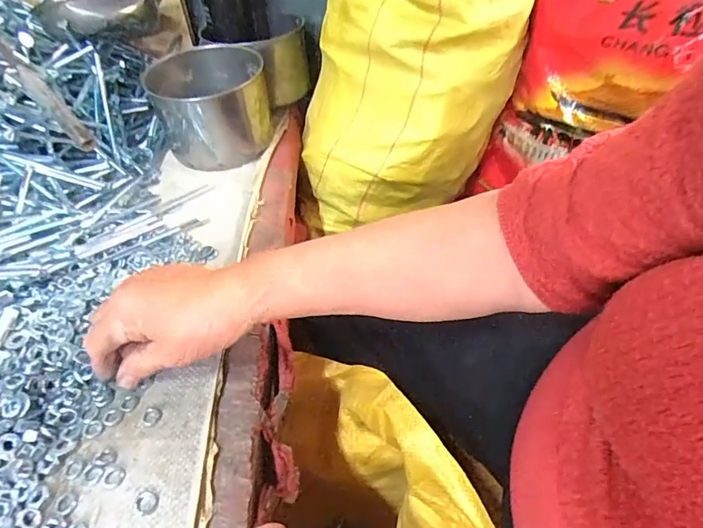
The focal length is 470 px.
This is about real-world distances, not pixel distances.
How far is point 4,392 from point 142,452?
4.30 inches

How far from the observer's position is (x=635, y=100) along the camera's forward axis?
18.85 inches

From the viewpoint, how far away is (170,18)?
0.624 m

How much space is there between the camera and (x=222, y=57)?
0.569 m

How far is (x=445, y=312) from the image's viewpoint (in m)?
0.351

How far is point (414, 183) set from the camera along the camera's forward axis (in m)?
0.584

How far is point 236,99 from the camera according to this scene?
20.25 inches

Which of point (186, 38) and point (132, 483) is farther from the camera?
point (186, 38)

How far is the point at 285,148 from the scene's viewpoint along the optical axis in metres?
0.605

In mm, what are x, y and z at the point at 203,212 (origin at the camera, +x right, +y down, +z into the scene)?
(-155, -54, 494)

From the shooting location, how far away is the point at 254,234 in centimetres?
46.8

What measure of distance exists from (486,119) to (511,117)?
5.9 cm

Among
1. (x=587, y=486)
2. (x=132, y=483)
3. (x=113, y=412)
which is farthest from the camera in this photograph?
(x=113, y=412)

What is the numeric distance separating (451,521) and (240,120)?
45.0 centimetres

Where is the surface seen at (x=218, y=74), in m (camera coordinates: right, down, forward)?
(-0.169, -0.240, 0.596)

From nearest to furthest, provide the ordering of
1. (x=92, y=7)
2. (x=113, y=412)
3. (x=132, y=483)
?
1. (x=132, y=483)
2. (x=113, y=412)
3. (x=92, y=7)

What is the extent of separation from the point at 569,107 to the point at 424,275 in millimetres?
322

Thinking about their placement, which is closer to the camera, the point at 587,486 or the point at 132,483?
the point at 587,486

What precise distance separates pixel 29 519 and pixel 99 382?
0.316ft

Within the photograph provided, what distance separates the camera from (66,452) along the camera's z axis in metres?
0.319

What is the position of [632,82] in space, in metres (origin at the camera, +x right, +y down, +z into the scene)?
(0.282, -0.182, 0.472)

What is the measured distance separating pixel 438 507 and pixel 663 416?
218mm

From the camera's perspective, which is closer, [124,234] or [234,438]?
[234,438]
